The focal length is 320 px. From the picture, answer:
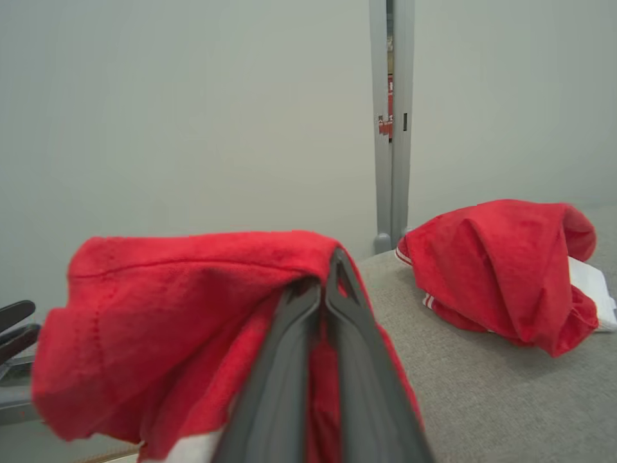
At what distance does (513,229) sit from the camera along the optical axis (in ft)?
0.80

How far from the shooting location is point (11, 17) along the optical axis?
0.46 m

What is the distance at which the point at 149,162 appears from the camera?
59.4cm

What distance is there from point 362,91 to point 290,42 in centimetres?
15.9

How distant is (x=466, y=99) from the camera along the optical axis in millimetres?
629

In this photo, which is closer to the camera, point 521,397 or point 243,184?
point 521,397

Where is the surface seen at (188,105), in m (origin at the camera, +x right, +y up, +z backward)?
(-0.214, 0.225, -0.563)

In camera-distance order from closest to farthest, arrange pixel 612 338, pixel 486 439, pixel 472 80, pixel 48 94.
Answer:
1. pixel 486 439
2. pixel 612 338
3. pixel 48 94
4. pixel 472 80

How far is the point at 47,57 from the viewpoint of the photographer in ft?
1.61

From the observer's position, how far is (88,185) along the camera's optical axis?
594 mm

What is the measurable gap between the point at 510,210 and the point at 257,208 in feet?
1.61

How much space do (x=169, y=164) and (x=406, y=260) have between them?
0.48 meters

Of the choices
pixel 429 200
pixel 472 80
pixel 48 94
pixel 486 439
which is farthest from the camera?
pixel 429 200

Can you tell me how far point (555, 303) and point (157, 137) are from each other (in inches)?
24.37

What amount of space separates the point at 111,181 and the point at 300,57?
423mm

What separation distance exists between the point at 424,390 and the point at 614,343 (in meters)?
0.16

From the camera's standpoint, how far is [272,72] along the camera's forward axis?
56.1 cm

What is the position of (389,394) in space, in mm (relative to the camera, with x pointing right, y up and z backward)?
(15, -31, -59)

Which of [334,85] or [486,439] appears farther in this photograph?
[334,85]

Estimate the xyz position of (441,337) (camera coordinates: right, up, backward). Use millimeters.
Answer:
(126, -101, -295)

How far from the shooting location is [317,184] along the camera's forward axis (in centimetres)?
66.4

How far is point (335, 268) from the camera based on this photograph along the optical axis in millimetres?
95

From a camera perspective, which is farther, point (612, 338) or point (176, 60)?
point (176, 60)
